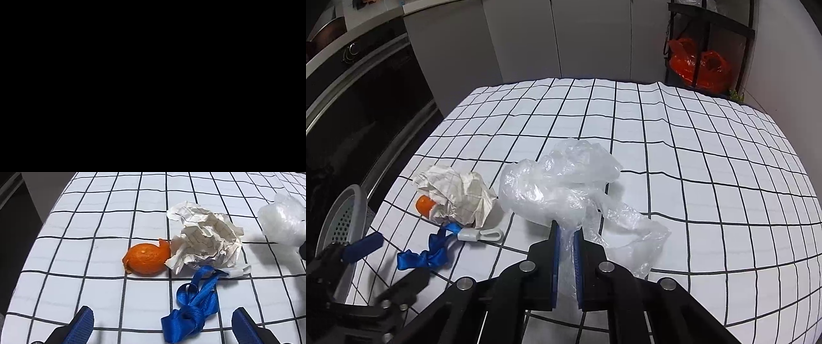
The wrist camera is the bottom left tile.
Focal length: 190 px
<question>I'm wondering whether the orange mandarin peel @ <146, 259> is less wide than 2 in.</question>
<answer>yes</answer>
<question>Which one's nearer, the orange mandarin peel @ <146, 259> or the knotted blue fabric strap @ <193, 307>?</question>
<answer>knotted blue fabric strap</answer>
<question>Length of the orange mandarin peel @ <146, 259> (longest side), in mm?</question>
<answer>41</answer>
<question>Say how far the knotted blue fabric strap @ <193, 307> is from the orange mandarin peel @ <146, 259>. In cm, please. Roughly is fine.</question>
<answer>5</answer>
